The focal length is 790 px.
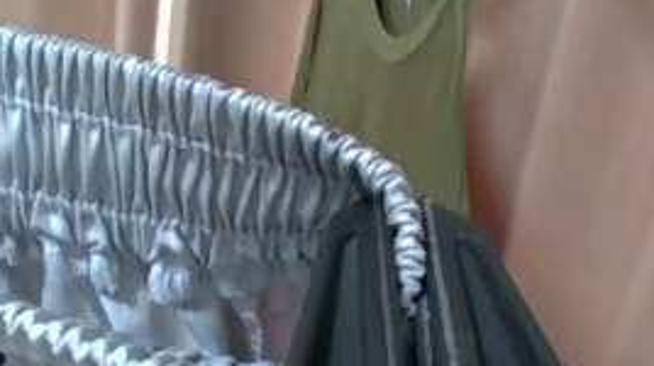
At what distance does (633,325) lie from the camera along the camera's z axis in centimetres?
65.3

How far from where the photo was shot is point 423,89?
335 mm

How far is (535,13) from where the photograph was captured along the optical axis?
0.619 metres

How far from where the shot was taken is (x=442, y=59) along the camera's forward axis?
31.4 cm

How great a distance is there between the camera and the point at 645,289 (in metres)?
0.641

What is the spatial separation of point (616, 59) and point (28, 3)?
60.6 cm

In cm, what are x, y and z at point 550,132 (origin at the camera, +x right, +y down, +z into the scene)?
(18.0, -3.9, 63.8)

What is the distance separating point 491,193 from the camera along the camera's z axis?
668 mm

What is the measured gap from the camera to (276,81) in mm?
827

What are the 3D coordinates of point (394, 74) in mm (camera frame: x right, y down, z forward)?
(32, -52, 388)

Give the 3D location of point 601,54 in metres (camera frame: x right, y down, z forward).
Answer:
(0.210, -0.097, 0.609)

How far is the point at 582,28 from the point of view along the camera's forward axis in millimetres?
608

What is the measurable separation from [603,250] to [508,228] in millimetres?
80

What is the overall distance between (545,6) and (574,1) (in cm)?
2.2

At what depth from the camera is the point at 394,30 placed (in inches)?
17.01
